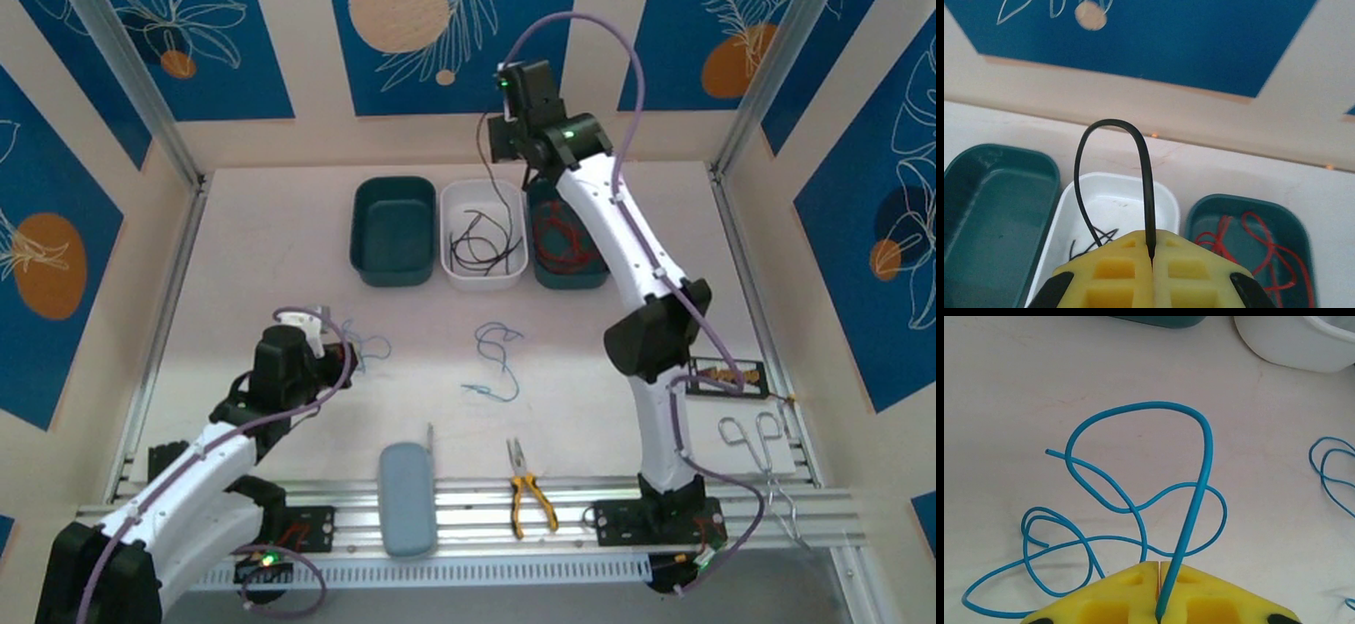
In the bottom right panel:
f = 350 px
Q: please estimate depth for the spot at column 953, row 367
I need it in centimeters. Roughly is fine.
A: Looks like 18 centimeters.
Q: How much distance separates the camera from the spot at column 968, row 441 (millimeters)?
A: Its depth is about 175 millimeters.
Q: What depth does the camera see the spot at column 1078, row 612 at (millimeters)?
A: Estimated at 68 millimeters.
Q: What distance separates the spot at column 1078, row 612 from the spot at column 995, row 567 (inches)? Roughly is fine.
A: Approximately 4 inches.
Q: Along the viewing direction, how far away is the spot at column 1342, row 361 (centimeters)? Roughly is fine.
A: Its depth is about 30 centimeters.
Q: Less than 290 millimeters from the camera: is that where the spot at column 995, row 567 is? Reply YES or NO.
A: YES.
